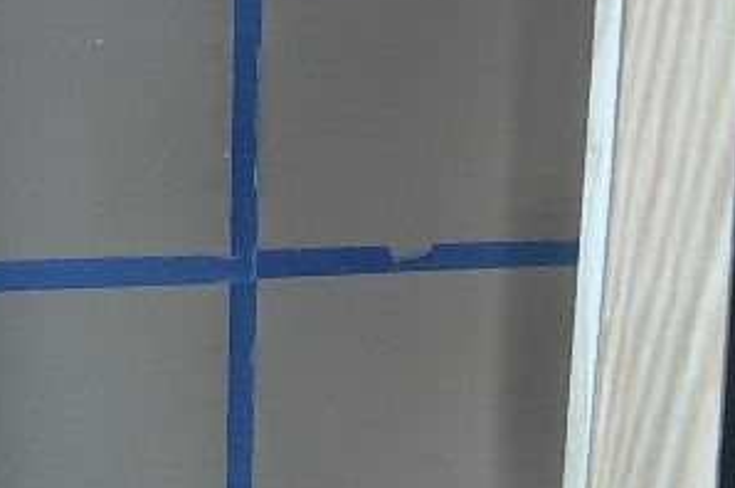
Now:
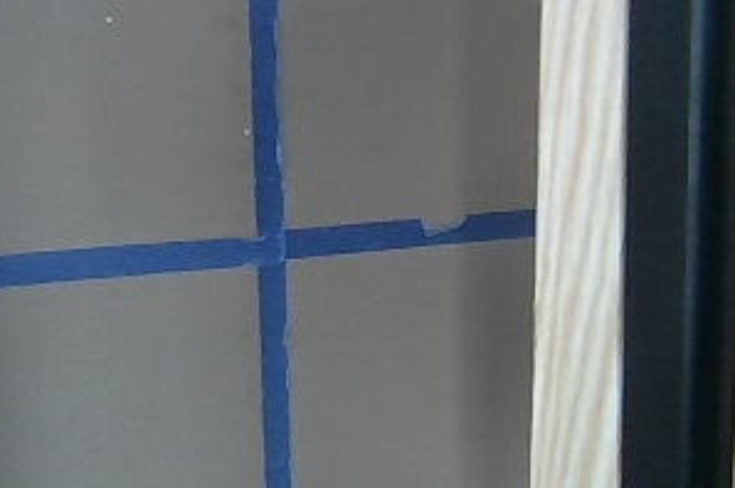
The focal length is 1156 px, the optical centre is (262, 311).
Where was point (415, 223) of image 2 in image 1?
[383, 249]
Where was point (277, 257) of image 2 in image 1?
[249, 276]
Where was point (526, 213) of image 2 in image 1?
[490, 245]
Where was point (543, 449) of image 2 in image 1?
moved
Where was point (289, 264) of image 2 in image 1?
[260, 284]
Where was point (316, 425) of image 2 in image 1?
[279, 441]
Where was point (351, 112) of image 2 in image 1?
[326, 141]
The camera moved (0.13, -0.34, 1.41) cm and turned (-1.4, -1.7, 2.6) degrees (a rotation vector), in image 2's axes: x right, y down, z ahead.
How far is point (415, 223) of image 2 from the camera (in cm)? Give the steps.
Same point in image 1: (383, 249)
Lens distortion: small
Without the rotation = (383, 249) rotated by (1.4, 1.7, -2.6) degrees = (414, 214)
Parallax in y = 214 - 223 = -9 px, too small to triangulate
Estimated depth ≈ 38.2 cm
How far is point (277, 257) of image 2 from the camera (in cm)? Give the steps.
Same point in image 1: (249, 276)
Lens distortion: small
Without the rotation = (249, 276) rotated by (1.4, 1.7, -2.6) degrees = (281, 248)
Parallax in y = 248 - 257 = -9 px, too small to triangulate
Estimated depth ≈ 37.0 cm
